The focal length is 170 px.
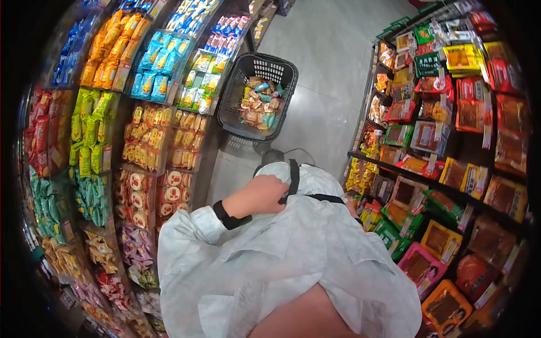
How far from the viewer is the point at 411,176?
74.0 centimetres

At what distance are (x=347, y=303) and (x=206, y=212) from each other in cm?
32.7

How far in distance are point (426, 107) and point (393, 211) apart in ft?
2.22

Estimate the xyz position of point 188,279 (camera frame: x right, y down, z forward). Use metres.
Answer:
(-0.146, 0.176, 0.221)

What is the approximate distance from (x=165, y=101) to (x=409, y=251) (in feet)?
4.36

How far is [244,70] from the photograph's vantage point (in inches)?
38.80

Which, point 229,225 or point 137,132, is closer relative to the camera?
point 229,225

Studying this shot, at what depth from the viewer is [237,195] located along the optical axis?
1.245 feet

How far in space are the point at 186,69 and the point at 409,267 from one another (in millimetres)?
1459

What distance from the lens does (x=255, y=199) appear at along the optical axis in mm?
390

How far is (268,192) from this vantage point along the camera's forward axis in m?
0.40

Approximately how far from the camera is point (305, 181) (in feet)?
1.71

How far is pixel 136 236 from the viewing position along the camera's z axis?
2.023ft

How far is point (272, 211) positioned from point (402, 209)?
0.85 metres

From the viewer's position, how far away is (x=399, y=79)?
37.20 inches

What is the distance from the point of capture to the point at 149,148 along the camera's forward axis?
585 mm

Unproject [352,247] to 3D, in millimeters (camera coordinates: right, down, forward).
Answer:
(140, 136, 275)

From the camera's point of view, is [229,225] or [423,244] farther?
[423,244]

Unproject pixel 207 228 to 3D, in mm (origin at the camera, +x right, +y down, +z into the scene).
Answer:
(-148, 120, 340)

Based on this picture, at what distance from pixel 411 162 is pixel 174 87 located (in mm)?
1275
